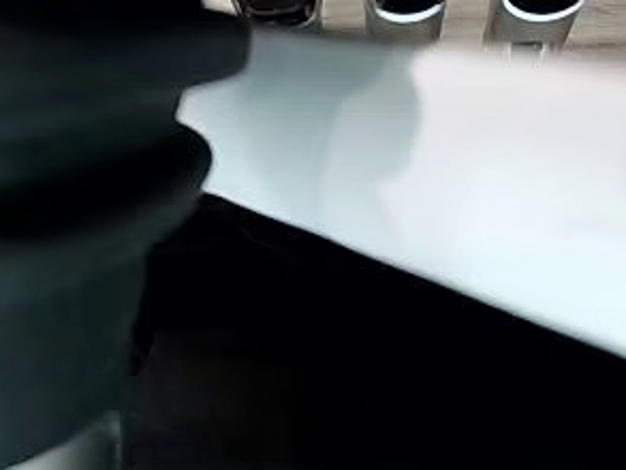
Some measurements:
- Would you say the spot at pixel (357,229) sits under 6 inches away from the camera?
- Yep
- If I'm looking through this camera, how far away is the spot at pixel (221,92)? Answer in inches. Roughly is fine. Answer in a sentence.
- It's roughly 4 inches from the lens.
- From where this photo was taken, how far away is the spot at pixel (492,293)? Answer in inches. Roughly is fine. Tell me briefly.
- 4 inches, roughly.
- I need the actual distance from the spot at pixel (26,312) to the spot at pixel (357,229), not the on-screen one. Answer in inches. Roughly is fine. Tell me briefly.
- Straight line: 2 inches.
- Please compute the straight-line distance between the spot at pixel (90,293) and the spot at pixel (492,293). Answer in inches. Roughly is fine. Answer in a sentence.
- It comes to 2 inches.
